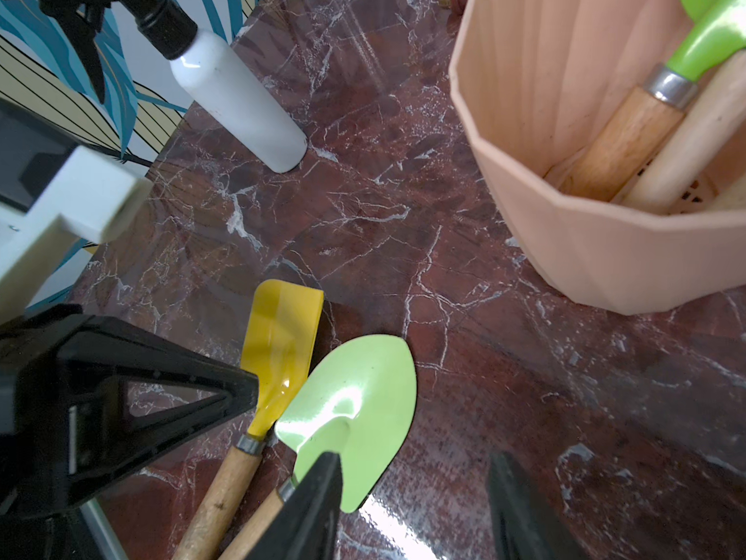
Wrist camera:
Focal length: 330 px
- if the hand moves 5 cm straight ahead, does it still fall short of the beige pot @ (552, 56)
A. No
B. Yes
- B
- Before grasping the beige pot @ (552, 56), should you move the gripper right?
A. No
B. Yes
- B
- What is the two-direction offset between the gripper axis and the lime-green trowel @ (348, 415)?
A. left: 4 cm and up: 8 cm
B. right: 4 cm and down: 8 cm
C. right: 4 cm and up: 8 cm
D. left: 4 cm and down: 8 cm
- D
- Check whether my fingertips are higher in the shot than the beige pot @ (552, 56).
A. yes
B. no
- B
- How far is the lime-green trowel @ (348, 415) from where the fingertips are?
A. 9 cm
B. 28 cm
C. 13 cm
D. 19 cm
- C
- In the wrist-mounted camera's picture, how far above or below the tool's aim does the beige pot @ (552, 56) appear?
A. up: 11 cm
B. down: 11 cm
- A
